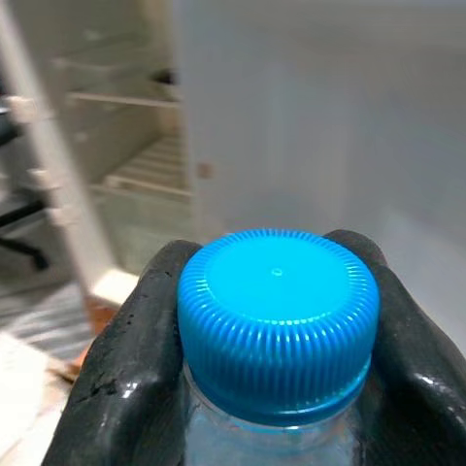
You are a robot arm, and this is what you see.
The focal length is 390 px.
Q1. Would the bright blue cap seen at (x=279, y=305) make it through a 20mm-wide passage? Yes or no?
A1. No

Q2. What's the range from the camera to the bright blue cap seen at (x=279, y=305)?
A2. 59mm

